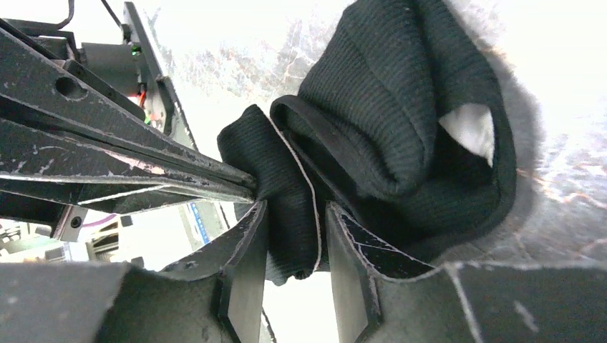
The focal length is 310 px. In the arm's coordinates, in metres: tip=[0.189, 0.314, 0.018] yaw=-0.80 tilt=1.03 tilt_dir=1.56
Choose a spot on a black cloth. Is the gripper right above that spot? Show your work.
Black cloth: pixel (401, 69)
Spot straight below the gripper: (298, 207)
Error right in the picture ~ 0.054 m
Error up in the picture ~ 0.059 m
Picture right, in the arm's axes = (cos(yaw), sin(yaw)) = (cos(-0.80), sin(-0.80)) = (0.697, -0.717)
Picture up, in the arm's axes = (-sin(yaw), cos(yaw)) = (0.717, 0.697)
Move = error right * picture right + error up * picture up = 0.054 * (0.697, -0.717) + 0.059 * (0.717, 0.697) = (0.080, 0.002) m
New position = tip + move = (0.189, 0.314) + (0.080, 0.002) = (0.269, 0.316) m
Distance to move = sqrt(0.080**2 + 0.002**2) = 0.080 m
Lined up (within 0.02 m)? 0.080 >= 0.02, so no
